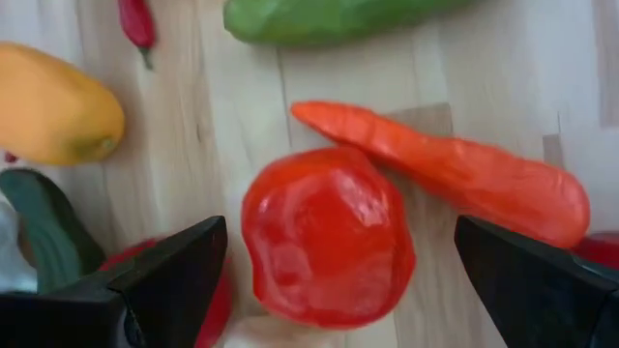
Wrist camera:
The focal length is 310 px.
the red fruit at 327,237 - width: 6.9 centimetres.
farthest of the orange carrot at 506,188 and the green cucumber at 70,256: The green cucumber.
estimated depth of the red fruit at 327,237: 12.7 centimetres.
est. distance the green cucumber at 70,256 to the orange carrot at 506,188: 22.6 centimetres.
